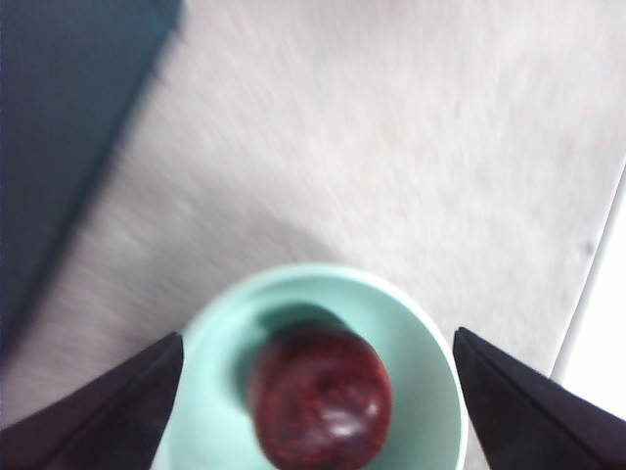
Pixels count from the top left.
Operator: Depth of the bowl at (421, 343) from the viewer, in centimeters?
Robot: 18.8
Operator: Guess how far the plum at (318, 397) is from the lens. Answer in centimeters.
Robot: 16.8
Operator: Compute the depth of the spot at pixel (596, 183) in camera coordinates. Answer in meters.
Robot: 0.258
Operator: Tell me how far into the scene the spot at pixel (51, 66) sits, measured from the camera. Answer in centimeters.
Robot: 21.1
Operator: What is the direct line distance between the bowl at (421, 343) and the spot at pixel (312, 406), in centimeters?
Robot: 5.3
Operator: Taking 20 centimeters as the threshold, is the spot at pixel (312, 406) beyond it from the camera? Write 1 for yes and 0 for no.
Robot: 0
